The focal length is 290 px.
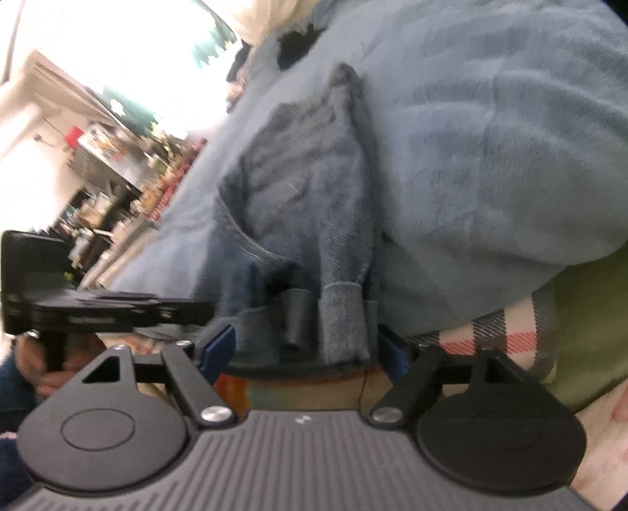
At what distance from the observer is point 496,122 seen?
0.12 metres

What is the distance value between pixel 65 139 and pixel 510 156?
367.4 cm

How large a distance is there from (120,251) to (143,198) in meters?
1.25

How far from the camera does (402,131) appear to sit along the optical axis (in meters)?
0.18

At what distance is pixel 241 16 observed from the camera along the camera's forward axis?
1.41m

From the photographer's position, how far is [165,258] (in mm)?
399

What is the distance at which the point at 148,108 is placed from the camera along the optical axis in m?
2.22

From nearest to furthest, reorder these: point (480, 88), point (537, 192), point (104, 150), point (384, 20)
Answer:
point (537, 192), point (480, 88), point (384, 20), point (104, 150)

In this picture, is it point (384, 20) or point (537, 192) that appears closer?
point (537, 192)

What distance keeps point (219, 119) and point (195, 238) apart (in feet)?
7.63

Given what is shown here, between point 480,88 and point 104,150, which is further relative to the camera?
point 104,150

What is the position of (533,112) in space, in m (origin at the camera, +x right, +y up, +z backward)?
(0.117, 0.077, -0.099)

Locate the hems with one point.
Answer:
[342, 318]

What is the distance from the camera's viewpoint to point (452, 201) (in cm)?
13.3

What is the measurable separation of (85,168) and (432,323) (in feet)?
11.89

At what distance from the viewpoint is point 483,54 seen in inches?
5.36

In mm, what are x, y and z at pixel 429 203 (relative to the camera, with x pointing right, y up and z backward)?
(67, 31, -142)

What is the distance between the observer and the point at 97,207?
2465mm
